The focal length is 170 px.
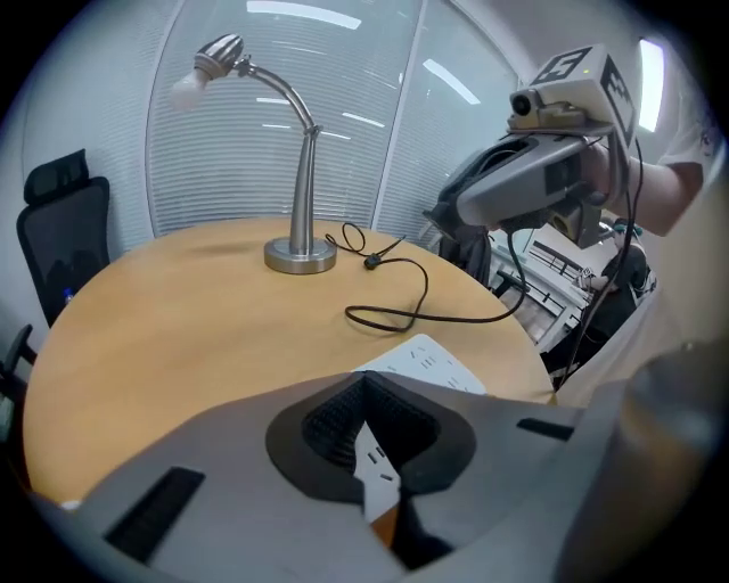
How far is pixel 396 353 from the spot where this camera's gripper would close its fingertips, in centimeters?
5.0

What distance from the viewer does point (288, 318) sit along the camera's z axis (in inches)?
7.84

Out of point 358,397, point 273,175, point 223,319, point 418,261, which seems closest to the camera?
point 358,397

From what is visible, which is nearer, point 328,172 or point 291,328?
point 291,328

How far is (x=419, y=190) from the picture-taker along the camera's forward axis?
877 mm

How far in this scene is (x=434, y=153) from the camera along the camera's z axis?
770 mm

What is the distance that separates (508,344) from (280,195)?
867 mm

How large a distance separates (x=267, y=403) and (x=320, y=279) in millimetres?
245

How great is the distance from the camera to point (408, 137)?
0.676 meters

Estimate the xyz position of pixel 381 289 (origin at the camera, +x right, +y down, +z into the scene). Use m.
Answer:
(0.031, 0.000, 0.298)

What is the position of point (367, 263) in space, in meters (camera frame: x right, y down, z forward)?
(0.009, -0.055, 0.355)

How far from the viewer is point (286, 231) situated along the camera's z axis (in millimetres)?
505

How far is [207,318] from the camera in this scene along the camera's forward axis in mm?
166

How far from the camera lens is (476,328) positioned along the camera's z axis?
0.245 metres

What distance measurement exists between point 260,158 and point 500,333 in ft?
2.994

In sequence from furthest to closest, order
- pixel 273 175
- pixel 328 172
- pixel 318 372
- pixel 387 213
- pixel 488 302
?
1. pixel 387 213
2. pixel 328 172
3. pixel 273 175
4. pixel 488 302
5. pixel 318 372

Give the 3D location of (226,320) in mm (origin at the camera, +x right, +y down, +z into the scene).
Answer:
(-164, 37, 172)

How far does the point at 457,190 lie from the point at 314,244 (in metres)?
0.301

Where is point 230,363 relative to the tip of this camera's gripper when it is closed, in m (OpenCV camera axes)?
(-0.133, 0.017, 0.021)

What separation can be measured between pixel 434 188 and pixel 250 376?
1164 millimetres

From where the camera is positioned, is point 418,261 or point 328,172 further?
point 328,172

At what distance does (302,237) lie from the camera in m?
0.303

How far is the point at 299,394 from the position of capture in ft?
0.237

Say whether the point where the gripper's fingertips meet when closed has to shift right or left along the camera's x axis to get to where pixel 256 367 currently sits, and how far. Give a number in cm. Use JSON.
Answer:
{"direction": "left", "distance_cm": 10.7}

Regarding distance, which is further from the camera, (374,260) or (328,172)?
(328,172)

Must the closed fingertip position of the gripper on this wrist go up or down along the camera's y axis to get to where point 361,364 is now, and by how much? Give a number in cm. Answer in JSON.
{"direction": "down", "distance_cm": 2.2}

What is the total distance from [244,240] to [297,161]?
0.449 meters
